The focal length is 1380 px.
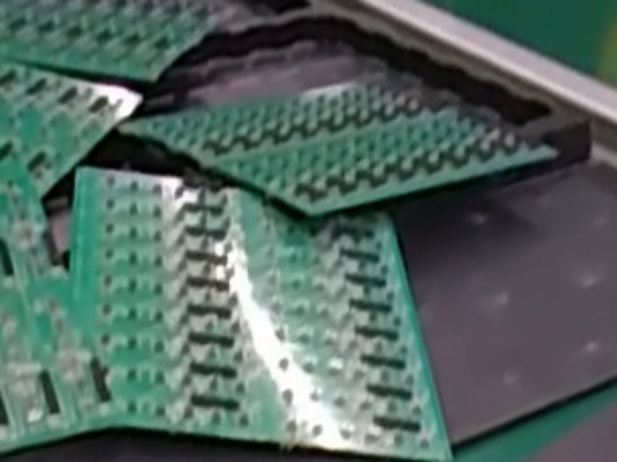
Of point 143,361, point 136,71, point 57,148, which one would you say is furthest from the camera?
point 136,71

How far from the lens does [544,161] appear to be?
0.843m

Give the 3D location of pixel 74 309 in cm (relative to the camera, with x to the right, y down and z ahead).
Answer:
(-10.7, 3.5, 62.6)

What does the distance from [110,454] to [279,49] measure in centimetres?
50.2

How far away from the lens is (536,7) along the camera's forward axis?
1.663 meters

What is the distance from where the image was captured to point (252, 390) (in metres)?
0.620

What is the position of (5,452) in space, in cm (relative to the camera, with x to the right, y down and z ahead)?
(-12.5, 9.2, 56.4)

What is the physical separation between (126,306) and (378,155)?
8.21 inches

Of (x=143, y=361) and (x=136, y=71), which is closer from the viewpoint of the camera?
(x=143, y=361)

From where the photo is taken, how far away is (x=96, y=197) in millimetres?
715

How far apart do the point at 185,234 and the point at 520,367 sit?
181mm

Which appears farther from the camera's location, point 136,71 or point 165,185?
point 136,71

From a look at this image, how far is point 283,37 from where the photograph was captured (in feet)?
3.356

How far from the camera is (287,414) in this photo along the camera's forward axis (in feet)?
2.007

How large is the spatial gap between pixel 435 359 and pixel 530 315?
0.228 feet

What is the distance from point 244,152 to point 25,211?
0.548ft

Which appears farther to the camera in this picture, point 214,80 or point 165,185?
point 214,80

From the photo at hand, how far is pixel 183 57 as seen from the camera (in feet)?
3.168

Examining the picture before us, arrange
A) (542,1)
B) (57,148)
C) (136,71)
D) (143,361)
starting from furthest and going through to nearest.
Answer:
(542,1), (136,71), (57,148), (143,361)

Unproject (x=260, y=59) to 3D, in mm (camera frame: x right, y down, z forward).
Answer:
(-35, -124, 1012)

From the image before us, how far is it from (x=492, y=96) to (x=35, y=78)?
0.308 meters

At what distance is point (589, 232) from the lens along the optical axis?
0.801 metres

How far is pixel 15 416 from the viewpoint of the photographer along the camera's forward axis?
571 mm
